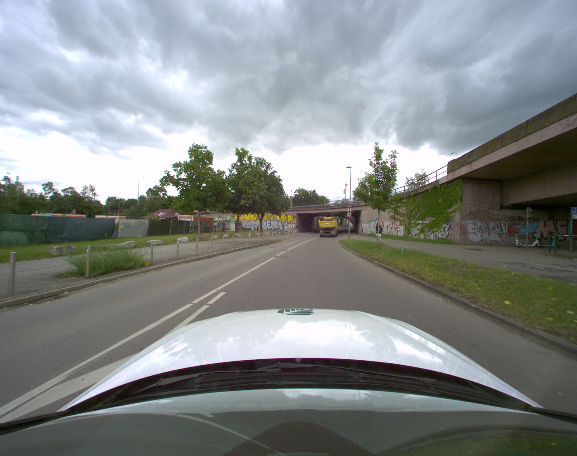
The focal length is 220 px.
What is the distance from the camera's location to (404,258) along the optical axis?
27.6 feet

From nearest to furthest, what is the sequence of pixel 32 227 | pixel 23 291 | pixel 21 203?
pixel 23 291 < pixel 32 227 < pixel 21 203

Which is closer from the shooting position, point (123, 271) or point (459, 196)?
point (123, 271)

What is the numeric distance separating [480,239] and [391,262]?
50.9 feet

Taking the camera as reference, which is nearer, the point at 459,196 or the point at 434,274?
the point at 434,274

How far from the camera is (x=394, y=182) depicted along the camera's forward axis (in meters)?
13.2

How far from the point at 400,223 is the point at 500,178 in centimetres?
1233

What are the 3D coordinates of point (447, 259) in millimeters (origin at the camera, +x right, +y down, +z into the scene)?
(6215, 1293, 8670)

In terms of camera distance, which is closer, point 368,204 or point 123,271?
point 123,271

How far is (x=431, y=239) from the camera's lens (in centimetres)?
2211

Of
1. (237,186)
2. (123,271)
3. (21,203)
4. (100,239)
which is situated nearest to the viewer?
(123,271)

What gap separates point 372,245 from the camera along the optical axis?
1488 centimetres

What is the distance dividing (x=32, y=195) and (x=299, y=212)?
82897 mm

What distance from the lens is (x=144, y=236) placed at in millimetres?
21054

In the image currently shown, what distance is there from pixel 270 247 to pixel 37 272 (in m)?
12.0

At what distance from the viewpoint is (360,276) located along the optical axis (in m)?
6.90

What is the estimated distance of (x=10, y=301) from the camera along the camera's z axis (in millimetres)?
4305

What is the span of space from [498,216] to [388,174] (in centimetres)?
1181

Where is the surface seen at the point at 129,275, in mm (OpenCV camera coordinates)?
(-5194, 1521, 6869)

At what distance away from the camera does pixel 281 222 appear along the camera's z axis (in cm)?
5258

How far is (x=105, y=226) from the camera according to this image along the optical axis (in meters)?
17.8

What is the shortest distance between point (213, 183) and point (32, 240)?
41.6ft

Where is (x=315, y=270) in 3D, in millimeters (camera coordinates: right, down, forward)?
(824, 1556, 7734)
